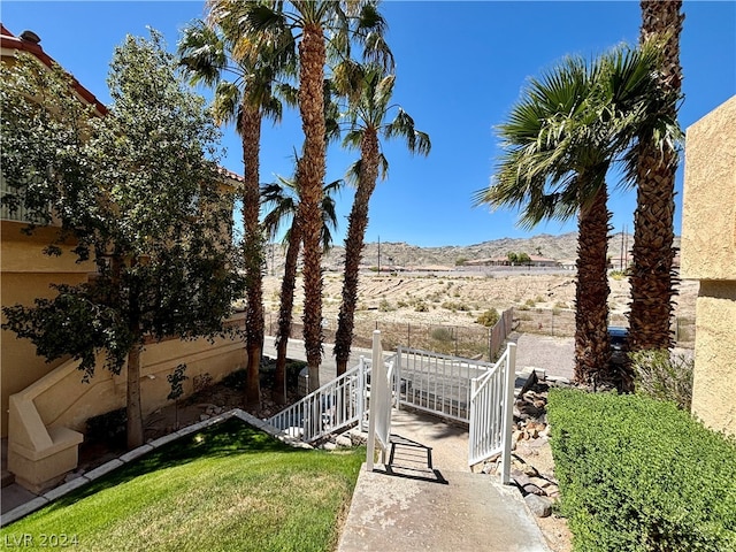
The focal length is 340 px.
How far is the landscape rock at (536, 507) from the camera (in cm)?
371.9
